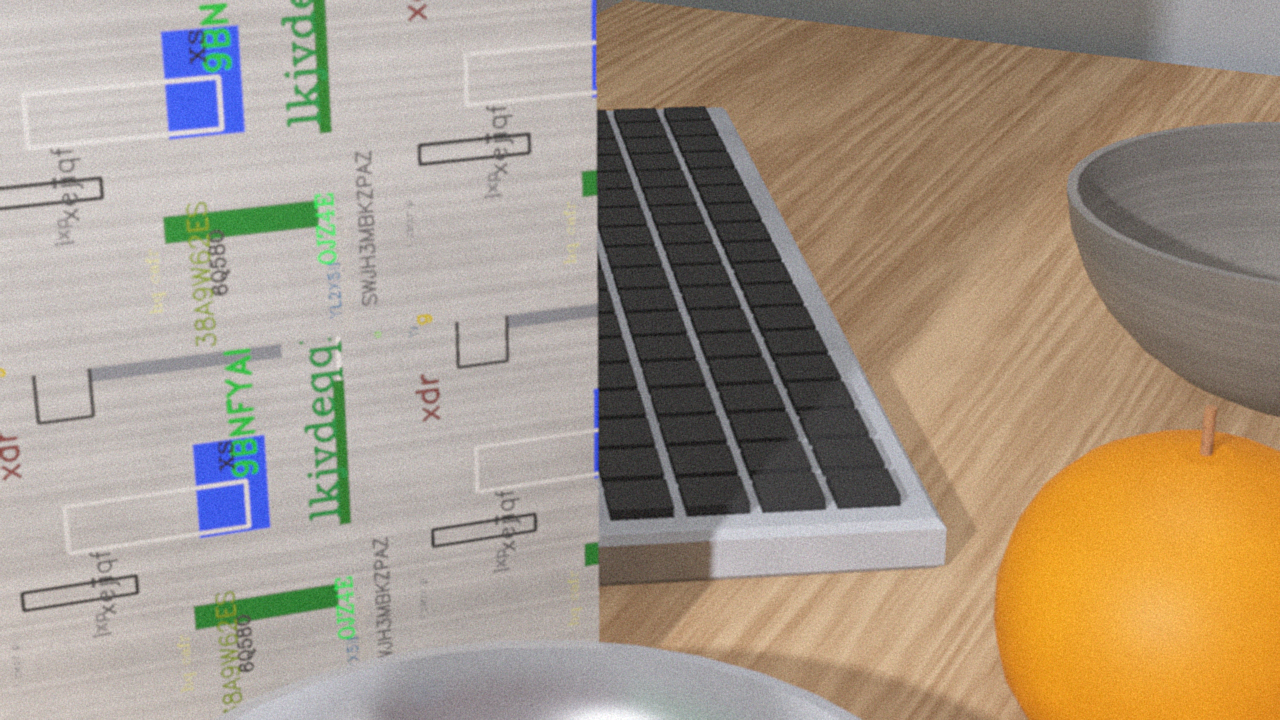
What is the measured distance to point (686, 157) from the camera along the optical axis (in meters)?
0.848

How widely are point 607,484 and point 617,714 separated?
13.2cm

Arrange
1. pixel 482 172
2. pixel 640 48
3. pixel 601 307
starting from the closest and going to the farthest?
pixel 482 172 → pixel 601 307 → pixel 640 48

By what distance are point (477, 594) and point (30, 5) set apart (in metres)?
0.157

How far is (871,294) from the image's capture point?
771 millimetres

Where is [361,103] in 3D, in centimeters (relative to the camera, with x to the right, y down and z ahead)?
(-5.3, -4.9, 45.9)

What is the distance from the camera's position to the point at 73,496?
468 millimetres

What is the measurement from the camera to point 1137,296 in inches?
25.94

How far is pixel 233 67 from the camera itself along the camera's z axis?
44.8 centimetres

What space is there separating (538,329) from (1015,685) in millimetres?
122

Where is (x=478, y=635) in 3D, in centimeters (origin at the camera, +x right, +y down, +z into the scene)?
(-3.5, 5.9, 51.1)

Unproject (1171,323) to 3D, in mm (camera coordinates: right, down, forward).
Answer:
(145, -10, 653)

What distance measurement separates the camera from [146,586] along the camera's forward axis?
0.481 m

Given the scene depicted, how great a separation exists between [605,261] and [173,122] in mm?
320

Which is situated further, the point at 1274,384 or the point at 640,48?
the point at 640,48

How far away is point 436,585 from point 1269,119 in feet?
1.814

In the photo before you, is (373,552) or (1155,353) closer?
(373,552)

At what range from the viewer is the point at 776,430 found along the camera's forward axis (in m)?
0.632

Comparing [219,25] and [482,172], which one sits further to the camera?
[482,172]

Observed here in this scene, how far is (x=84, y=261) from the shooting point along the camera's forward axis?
17.78 inches

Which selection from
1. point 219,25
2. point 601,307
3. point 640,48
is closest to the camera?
point 219,25

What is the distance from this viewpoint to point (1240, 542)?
46.2cm
